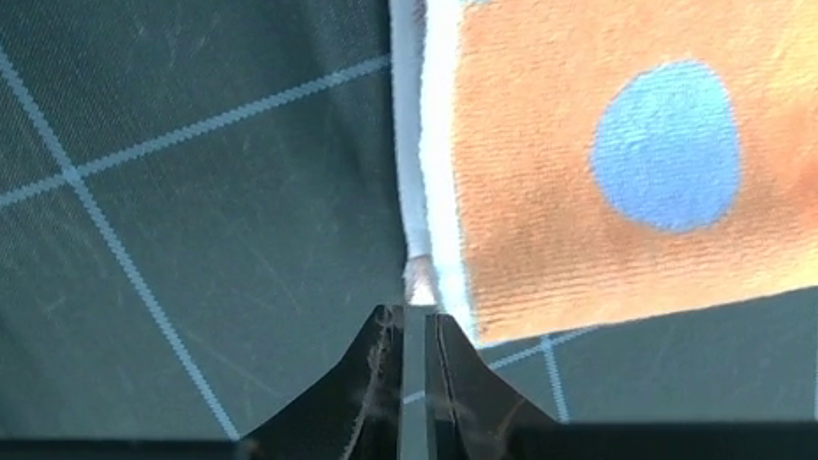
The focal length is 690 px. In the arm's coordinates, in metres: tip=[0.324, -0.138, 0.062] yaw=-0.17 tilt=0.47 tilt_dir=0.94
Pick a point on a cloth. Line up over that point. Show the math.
Cloth: at (691, 37)
Spot straight below the gripper: (373, 225)
Gap right in the image ≈ 0.072 m
Gap up in the image ≈ 0.054 m
Image right, in the arm's axes = (cos(yaw), sin(yaw)) = (cos(-0.17), sin(-0.17)) = (0.986, -0.169)
Image up, in the arm's axes = (-sin(yaw), cos(yaw)) = (0.169, 0.986)
Move = gap right * image right + gap up * image up = 0.072 * (0.986, -0.169) + 0.054 * (0.169, 0.986) = (0.080, 0.041) m
New position = tip + move = (0.324, -0.138) + (0.080, 0.041) = (0.404, -0.097) m
Length of the move = sqrt(0.080^2 + 0.041^2) = 0.090 m
Lined up already (within 0.02 m)? 0.090 >= 0.02, so no
